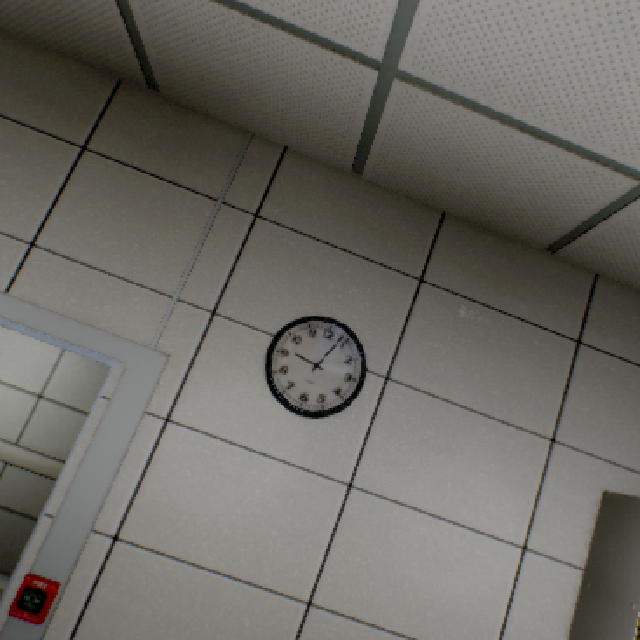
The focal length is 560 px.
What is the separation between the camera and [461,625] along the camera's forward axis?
229cm

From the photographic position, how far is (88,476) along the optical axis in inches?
90.5

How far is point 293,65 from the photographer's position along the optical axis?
2055 millimetres

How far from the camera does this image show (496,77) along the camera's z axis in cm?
171

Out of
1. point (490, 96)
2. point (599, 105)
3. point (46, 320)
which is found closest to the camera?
point (599, 105)

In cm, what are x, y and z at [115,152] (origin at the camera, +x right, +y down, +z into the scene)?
(-90, -75, 259)

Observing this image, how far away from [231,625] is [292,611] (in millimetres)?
242

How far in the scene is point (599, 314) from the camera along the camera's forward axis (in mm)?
2607

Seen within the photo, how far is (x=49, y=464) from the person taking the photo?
5294 millimetres

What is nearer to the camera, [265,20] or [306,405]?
[265,20]

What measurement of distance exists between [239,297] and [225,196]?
0.48 m

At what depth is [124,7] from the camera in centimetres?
216

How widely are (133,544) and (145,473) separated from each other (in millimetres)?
275

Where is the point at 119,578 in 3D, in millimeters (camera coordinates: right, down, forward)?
(-771, 1008, 2251)

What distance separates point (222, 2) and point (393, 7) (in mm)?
634

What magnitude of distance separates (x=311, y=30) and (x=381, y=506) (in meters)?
1.85

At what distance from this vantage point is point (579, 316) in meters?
2.60

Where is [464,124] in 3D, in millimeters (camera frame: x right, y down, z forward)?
(532, -708, 1984)

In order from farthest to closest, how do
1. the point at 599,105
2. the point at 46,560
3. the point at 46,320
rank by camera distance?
1. the point at 46,320
2. the point at 46,560
3. the point at 599,105

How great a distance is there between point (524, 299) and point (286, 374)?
3.87 ft

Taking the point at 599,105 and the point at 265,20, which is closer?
the point at 599,105

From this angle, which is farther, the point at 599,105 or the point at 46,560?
the point at 46,560

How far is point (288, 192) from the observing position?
8.58ft
